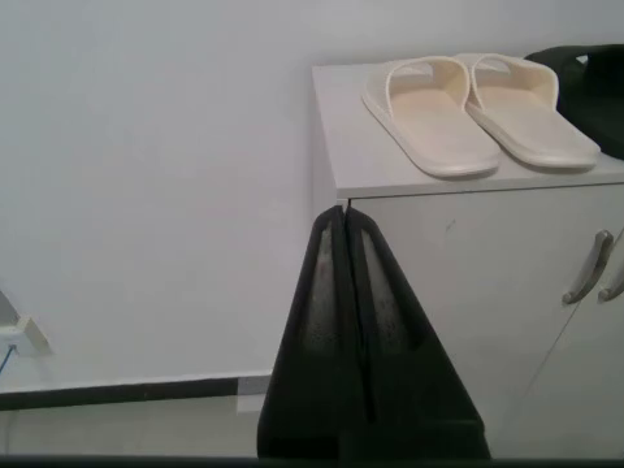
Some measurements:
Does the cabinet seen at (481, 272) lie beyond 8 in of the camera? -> Yes.
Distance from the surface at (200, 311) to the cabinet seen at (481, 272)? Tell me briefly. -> They're about 23.6 in apart.
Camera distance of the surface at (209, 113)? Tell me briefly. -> It's about 24.1 in away.
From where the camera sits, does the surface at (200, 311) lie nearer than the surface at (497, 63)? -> No.
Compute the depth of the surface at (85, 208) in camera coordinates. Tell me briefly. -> Looks like 27.1 in.
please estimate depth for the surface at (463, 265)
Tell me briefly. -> It's roughly 16.4 in from the lens.
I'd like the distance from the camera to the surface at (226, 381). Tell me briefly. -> About 39.7 in from the camera.
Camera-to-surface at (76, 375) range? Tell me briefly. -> The depth is 37.5 in.
